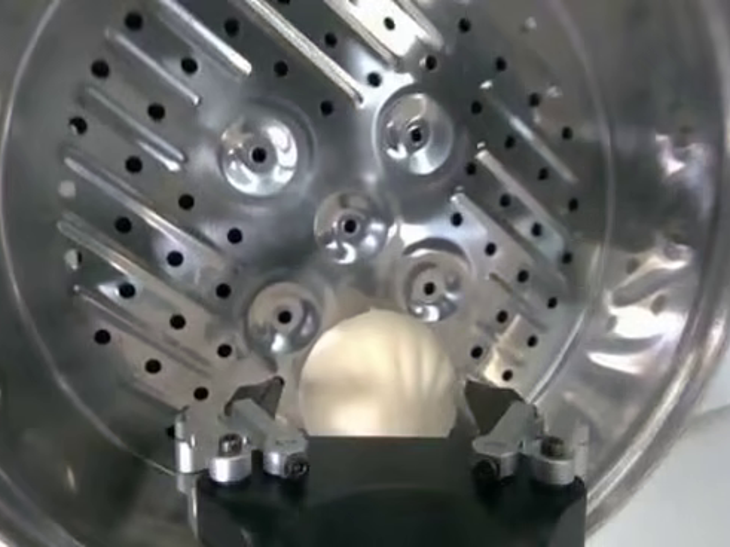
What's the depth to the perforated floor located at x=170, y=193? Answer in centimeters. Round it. Somewhere near 20 centimeters.
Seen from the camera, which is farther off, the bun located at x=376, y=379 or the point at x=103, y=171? The bun located at x=376, y=379 is the farther one.
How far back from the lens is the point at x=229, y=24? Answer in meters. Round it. That's 0.19 meters.
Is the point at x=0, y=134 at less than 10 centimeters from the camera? nope
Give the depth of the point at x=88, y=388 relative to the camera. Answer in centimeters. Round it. About 20 centimeters.
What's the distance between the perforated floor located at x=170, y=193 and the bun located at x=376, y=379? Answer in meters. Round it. Just about 0.12 meters.
